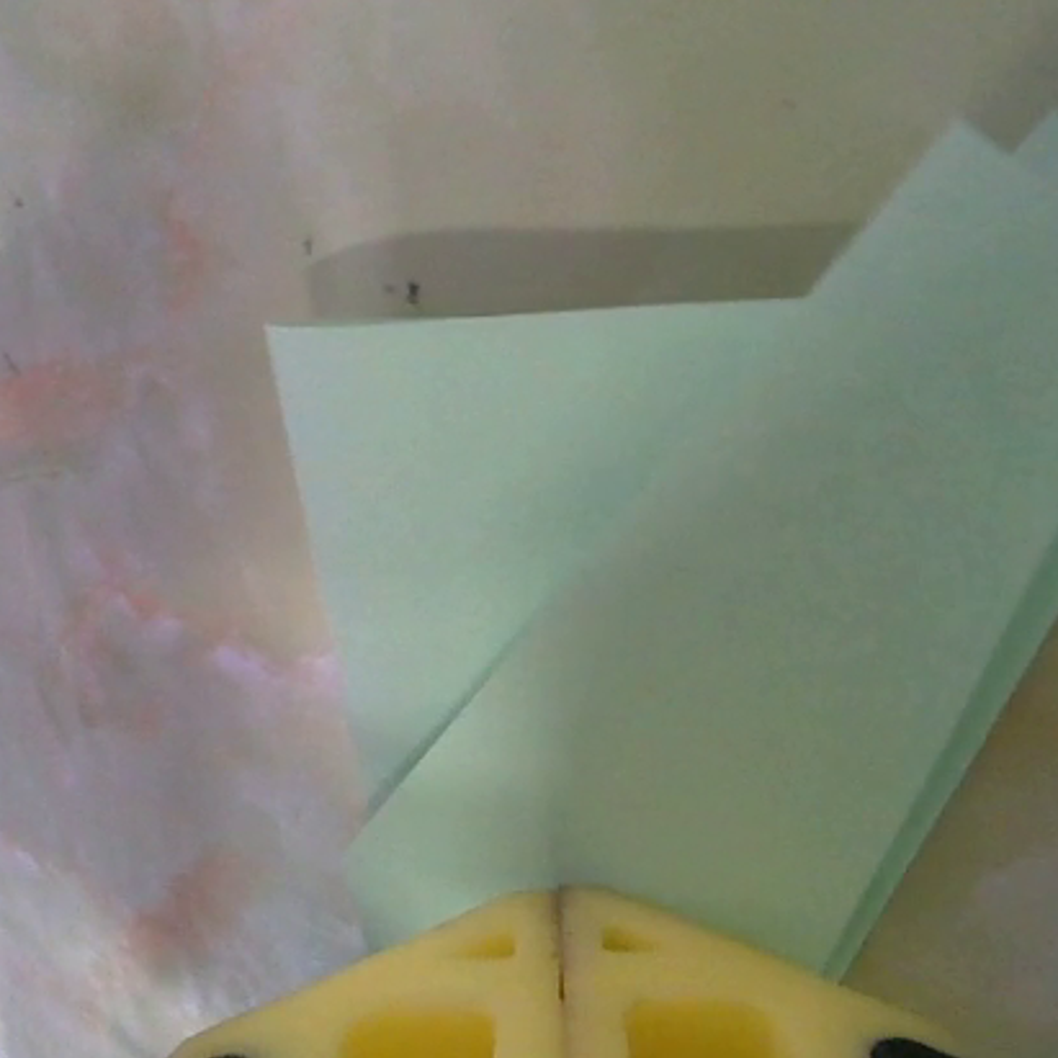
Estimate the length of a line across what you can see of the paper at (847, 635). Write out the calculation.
True size ≈ 3.1 cm
Endpoints: (655, 479), (976, 741)
Size in the image = √((976 − 655)² + (741 − 479)²) = 414 px
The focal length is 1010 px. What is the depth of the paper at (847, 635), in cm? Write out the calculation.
Depth = focal length × true size ÷ size in the image = 1010 × 3.1 ÷ 414 = 7.6 cm
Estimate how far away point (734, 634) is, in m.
0.080
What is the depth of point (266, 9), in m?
0.101
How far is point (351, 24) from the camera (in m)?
0.094
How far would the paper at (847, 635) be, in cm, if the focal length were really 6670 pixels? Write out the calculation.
Depth = focal length × true size ÷ size in the image = 6670 × 3.1 ÷ 414 = 49.9 cm
